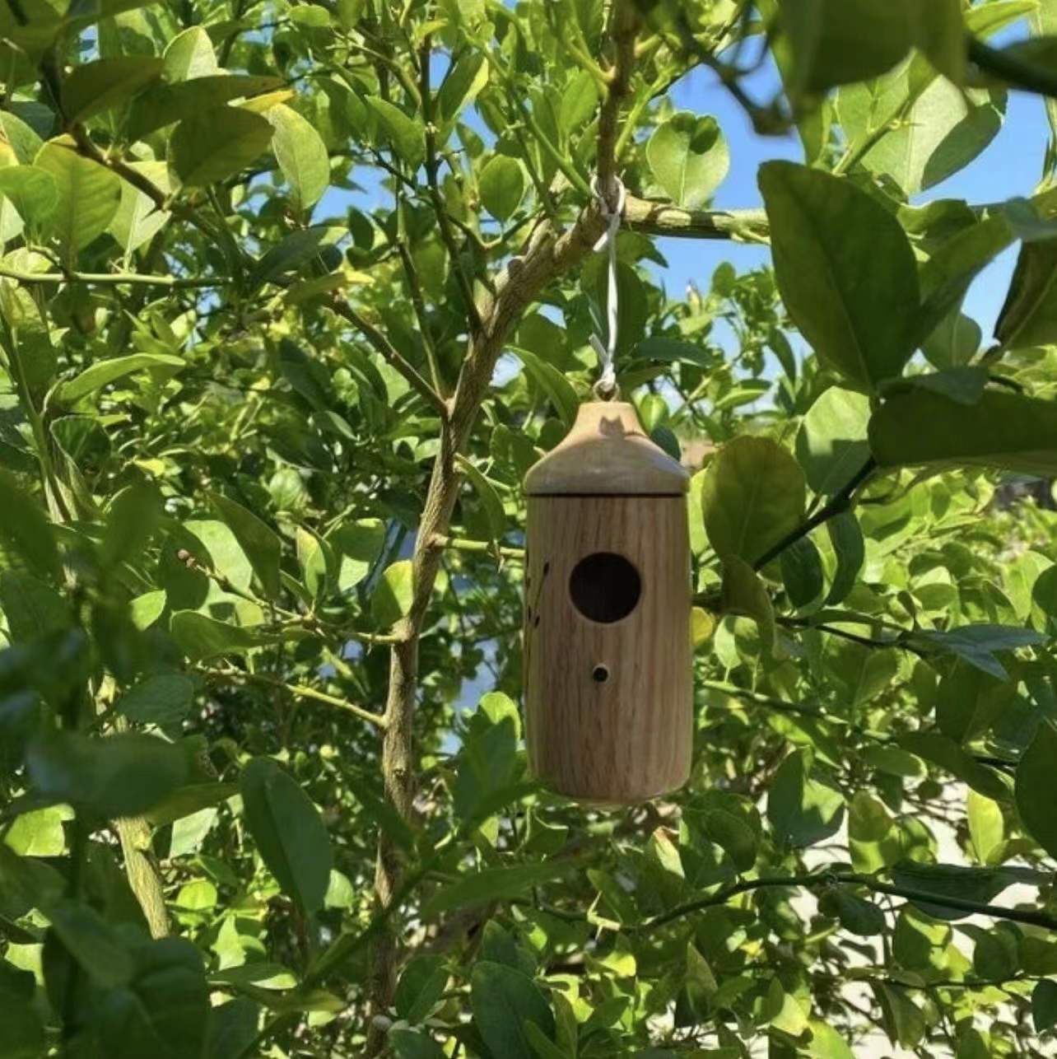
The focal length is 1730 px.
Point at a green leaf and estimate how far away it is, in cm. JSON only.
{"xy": [842, 270], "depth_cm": 51.0}
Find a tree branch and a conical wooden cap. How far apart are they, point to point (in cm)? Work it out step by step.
Tree branch: at (437, 522), depth ≈ 88.3 cm
Conical wooden cap: at (607, 459), depth ≈ 69.4 cm
Gap across the image ≈ 8.2 cm
Depth gap = 88.3 - 69.4 = 18.9 cm
Distance = √(gap across the image² + depth gap²) = √(8.2² + 18.9²) = 20.6 cm
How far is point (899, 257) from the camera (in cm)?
50.7
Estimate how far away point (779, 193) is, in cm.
50.3
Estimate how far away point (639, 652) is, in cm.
70.4
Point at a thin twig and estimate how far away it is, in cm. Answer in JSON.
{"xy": [296, 691], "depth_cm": 85.1}
